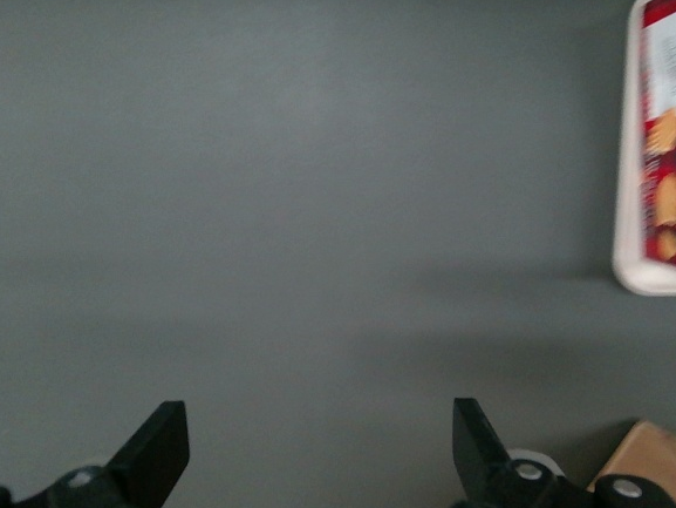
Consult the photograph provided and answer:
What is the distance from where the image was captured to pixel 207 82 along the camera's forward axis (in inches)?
16.95

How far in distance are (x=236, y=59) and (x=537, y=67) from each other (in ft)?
0.882

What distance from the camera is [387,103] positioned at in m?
0.410

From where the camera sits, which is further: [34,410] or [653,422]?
[34,410]

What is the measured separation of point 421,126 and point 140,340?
0.367 m

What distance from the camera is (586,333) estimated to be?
0.423m

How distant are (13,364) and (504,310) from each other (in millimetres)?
542

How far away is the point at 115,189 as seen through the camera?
1.524ft

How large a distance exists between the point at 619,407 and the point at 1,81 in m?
0.688

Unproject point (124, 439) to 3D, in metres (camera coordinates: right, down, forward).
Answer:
(-0.244, 0.212, 0.522)

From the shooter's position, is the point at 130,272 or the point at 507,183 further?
the point at 130,272

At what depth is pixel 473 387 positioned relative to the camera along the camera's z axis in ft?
1.470

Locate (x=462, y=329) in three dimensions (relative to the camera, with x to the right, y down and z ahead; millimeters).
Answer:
(121, 73, 439)

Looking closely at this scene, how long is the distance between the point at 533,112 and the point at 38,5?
1.549 feet

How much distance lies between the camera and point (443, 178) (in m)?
0.415

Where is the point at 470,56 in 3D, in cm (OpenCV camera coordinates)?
(11.5, -17.2, 39.3)

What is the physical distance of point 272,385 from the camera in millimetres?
481

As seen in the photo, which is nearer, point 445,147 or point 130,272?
point 445,147

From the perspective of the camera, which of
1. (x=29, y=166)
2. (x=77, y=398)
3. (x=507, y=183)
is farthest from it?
(x=77, y=398)

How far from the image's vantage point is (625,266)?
402 mm

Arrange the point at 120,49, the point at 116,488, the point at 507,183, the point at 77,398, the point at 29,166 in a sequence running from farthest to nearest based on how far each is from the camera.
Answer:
the point at 77,398
the point at 29,166
the point at 120,49
the point at 507,183
the point at 116,488

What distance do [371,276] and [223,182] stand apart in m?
0.171

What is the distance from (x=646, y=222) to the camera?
1.273 feet
